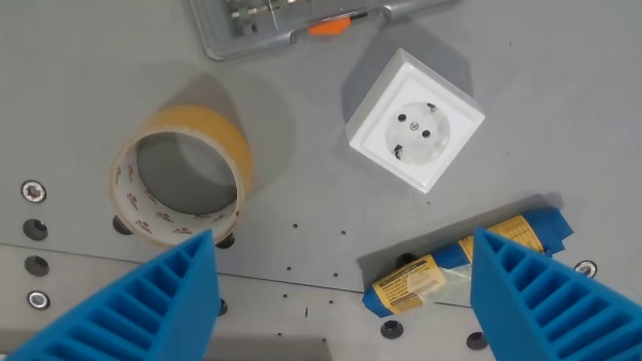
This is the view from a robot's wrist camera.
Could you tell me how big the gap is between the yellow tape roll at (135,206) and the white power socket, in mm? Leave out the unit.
67
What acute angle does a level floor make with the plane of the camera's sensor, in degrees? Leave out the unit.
21
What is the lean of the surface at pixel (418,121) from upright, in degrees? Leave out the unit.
81
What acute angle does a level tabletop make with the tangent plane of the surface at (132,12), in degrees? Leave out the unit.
0
